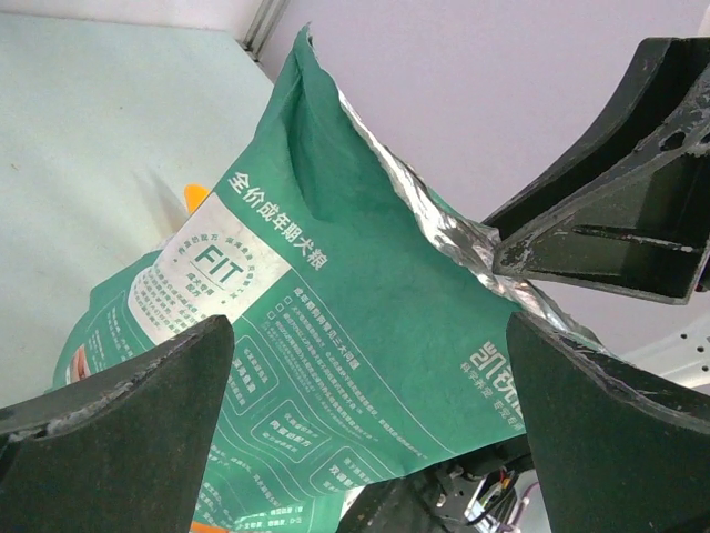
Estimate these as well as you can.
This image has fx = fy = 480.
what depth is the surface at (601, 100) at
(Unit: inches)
Approx. 26.0 in.

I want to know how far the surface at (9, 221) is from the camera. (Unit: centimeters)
Approx. 45.5 cm.

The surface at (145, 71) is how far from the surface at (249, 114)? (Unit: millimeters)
Approx. 157 mm.

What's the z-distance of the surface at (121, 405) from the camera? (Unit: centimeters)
Approx. 8.6 cm.

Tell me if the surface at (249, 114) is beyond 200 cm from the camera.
No.

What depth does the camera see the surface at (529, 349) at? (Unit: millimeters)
Approx. 127 mm.

